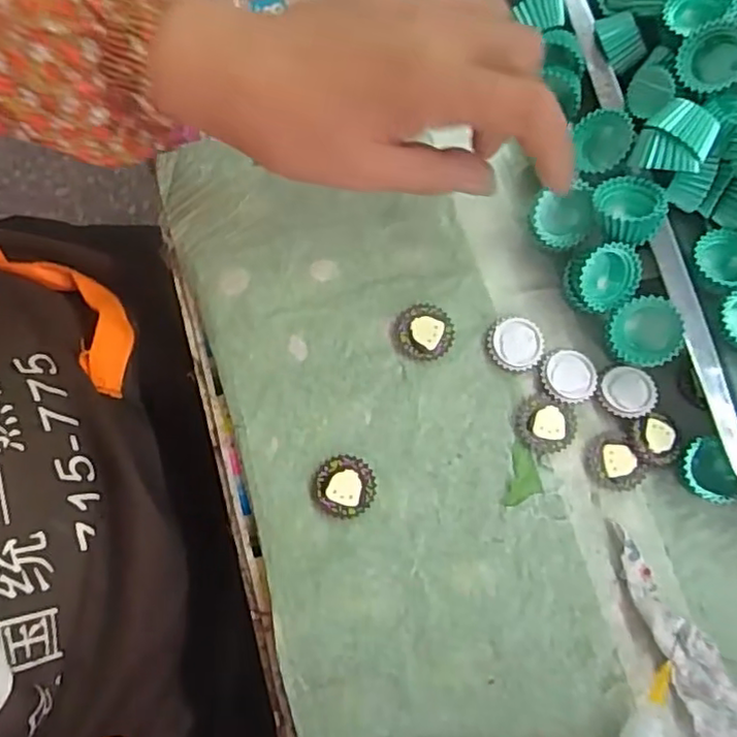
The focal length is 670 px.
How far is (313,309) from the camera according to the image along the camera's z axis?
334 millimetres

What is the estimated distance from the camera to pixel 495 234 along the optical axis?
0.349m

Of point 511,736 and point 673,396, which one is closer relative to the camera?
point 511,736

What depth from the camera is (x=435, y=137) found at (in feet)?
0.968

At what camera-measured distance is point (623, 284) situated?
323mm

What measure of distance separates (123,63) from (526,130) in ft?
0.526

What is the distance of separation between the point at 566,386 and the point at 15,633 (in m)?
0.260

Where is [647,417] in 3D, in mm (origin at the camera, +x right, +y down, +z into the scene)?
(135, 24, 322)

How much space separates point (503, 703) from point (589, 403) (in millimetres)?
144

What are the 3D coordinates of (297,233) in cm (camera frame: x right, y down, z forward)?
(-3.6, -6.9, 34.0)

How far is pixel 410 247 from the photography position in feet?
1.125

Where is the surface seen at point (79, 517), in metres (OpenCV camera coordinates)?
(-0.124, 0.064, 0.288)

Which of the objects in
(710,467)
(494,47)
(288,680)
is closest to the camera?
(494,47)

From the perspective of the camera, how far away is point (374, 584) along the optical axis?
0.304 meters

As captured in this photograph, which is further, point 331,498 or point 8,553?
point 331,498

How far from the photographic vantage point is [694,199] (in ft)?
1.105

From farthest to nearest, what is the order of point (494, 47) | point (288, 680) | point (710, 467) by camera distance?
point (710, 467)
point (288, 680)
point (494, 47)

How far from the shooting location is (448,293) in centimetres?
33.9

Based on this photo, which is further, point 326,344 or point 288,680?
point 326,344

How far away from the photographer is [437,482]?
1.042 feet

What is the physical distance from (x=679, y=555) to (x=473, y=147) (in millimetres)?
213

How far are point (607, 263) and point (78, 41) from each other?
0.249m

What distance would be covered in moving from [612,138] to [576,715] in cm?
27.6
